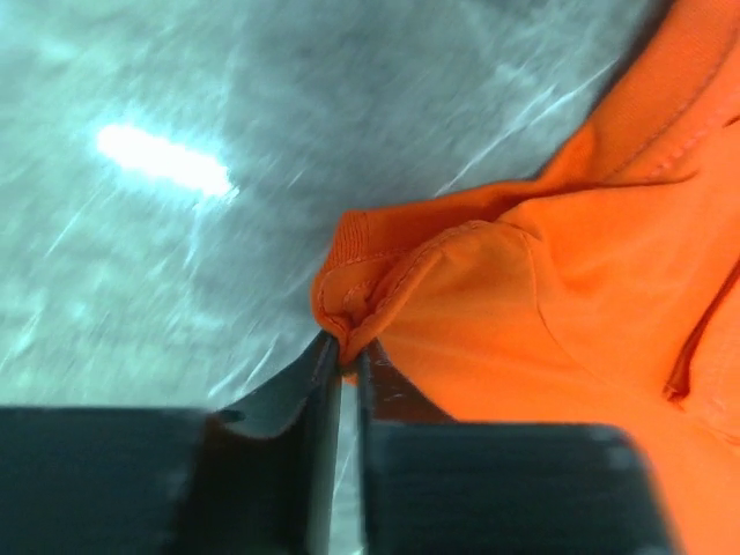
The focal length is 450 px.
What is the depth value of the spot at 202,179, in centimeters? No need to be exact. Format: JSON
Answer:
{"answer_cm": 14}
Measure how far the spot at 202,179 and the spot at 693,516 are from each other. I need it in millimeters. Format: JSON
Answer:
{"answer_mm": 304}
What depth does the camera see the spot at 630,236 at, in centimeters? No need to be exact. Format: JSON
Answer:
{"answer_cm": 16}
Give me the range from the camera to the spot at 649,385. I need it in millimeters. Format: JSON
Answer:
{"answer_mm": 201}
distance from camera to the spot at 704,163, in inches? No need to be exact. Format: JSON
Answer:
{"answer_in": 6}
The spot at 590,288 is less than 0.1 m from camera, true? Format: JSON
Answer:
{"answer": false}
